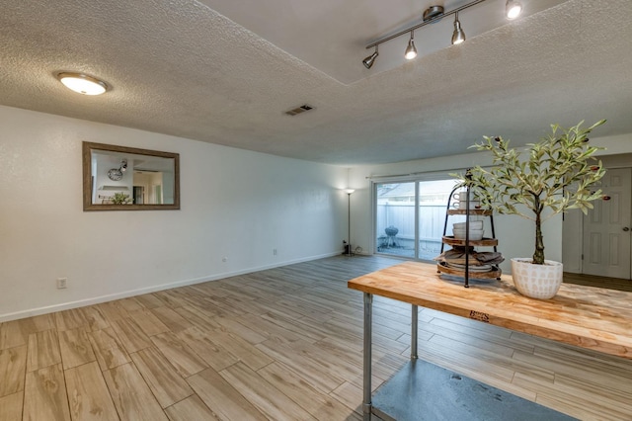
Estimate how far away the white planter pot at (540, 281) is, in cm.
121.6
